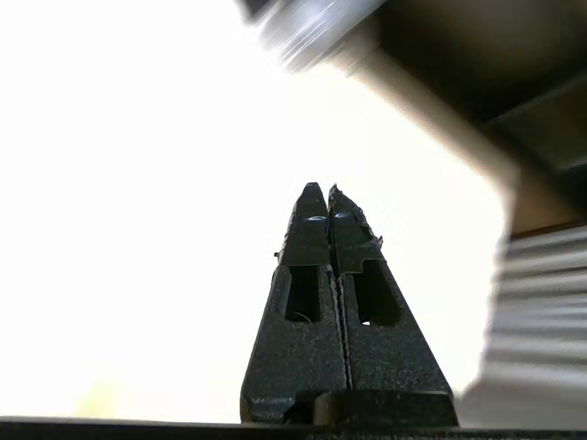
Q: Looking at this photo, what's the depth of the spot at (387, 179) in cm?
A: about 45.7 cm
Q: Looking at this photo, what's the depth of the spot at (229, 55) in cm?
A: about 39.9 cm
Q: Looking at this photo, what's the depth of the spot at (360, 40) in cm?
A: about 46.8 cm
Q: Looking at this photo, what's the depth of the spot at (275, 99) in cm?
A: about 41.9 cm
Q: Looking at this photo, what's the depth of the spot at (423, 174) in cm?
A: about 48.1 cm
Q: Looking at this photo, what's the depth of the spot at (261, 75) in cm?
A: about 41.5 cm
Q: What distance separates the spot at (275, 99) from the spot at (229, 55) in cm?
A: about 6.3 cm
